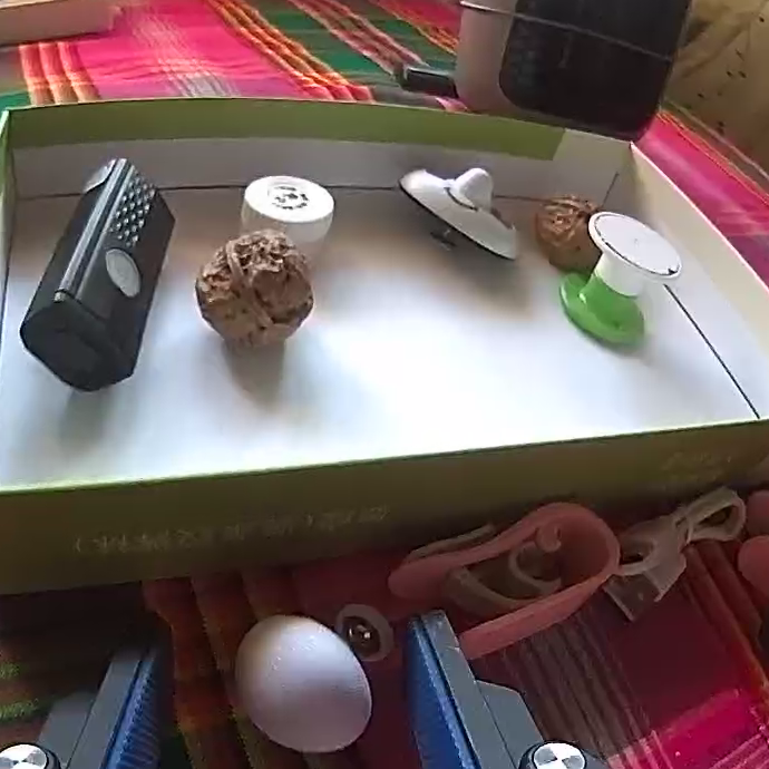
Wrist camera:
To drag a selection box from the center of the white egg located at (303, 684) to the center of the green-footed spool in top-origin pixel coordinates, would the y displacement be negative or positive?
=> Negative
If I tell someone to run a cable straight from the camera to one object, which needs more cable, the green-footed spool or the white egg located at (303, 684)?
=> The green-footed spool
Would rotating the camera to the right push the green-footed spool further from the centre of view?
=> No
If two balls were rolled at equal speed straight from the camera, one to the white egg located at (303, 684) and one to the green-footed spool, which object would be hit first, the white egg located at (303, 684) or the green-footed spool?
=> The white egg
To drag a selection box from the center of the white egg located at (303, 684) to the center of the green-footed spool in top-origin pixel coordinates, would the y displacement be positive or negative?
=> Negative
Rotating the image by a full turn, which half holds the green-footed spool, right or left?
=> Right
